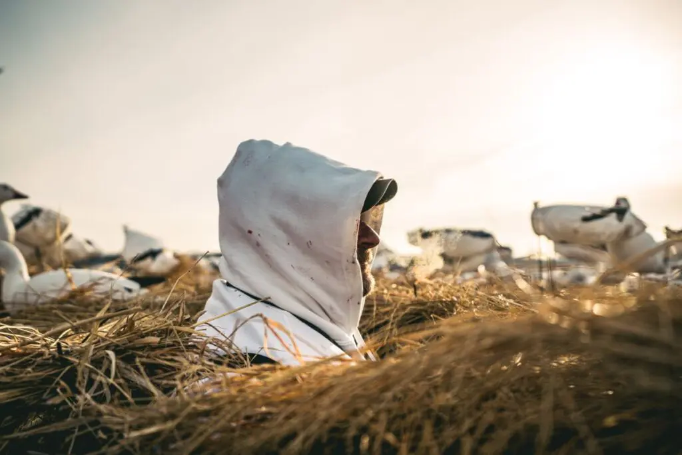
I need the actual distance from point 132,338 to the person in white hood @ 294,254, not the on-screen one.
A. 31.8 cm
B. 17.2 cm
=> A. 31.8 cm
Range to the person in white hood?
A. 69.3 cm
B. 102.0 cm
=> B. 102.0 cm
Measure point 591,374 to the white windsock decoy @ 587,223, straight line.
A. 226.4 cm
B. 124.2 cm
C. 412.7 cm
=> A. 226.4 cm
